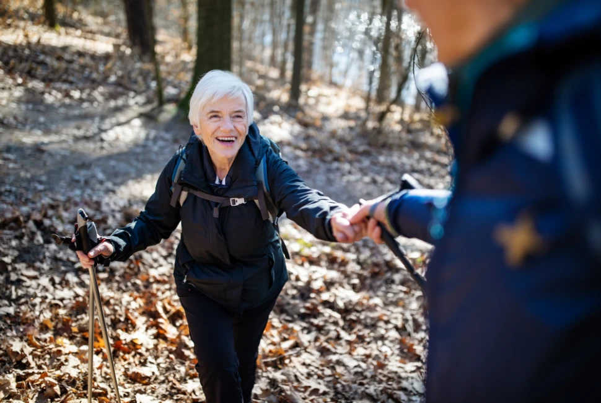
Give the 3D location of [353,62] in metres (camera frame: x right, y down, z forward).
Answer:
(5.48, -14.39, 48.59)

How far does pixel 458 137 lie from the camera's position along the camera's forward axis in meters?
1.27

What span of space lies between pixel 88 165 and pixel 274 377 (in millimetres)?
5423

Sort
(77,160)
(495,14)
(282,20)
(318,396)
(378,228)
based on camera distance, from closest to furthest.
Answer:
(495,14), (378,228), (318,396), (77,160), (282,20)

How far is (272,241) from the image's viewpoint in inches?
133

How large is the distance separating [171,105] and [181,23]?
18.1 metres

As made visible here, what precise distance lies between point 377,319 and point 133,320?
2.80 meters

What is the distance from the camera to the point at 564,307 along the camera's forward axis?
96 cm

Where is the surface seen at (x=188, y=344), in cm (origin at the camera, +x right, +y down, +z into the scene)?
(-115, 146, 481)

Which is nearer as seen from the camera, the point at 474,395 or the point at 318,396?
the point at 474,395

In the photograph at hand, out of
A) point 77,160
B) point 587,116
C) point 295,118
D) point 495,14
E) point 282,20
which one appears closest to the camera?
point 587,116

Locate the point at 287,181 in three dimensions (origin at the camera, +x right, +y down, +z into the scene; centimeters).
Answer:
(-8, -13, 313)

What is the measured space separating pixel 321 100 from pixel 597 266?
65.9ft

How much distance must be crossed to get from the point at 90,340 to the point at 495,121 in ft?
10.1

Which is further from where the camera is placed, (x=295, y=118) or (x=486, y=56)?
(x=295, y=118)

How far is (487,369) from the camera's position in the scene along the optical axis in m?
1.08

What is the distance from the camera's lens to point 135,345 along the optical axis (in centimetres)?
462

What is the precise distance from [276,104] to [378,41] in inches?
184

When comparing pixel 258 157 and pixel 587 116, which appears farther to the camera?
pixel 258 157

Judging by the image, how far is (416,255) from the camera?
24.0 ft

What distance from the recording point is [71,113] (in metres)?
10.3

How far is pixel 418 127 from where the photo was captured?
17828 mm

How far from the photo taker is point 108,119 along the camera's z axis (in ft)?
34.3
